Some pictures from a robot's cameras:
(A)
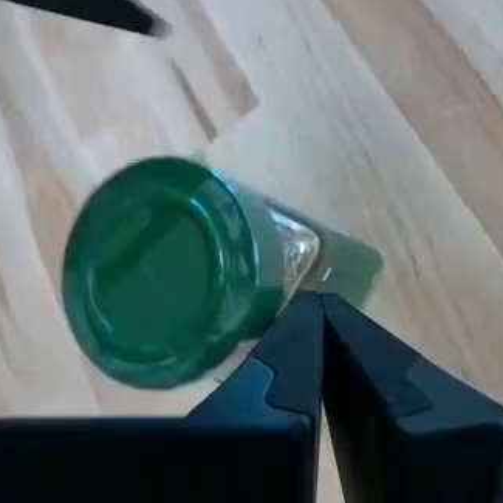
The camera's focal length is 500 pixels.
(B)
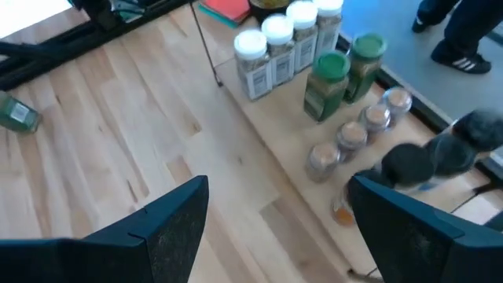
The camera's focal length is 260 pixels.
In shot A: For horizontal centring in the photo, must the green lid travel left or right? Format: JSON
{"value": "right"}
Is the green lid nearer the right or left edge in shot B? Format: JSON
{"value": "right"}
